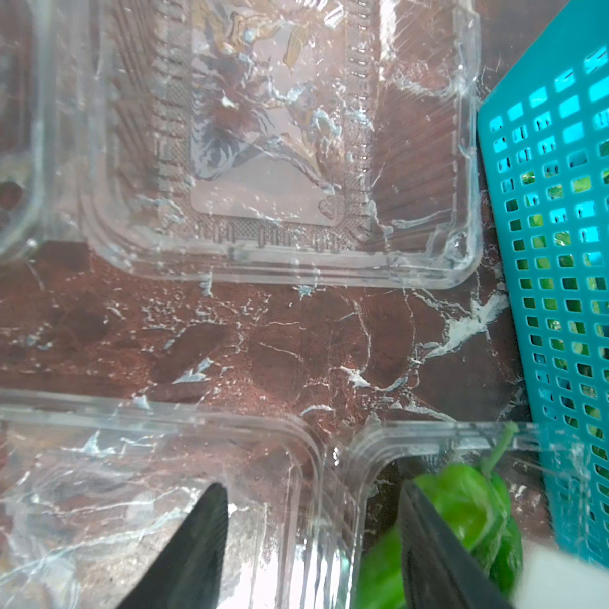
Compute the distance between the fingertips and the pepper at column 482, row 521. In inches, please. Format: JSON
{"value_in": 4.0}
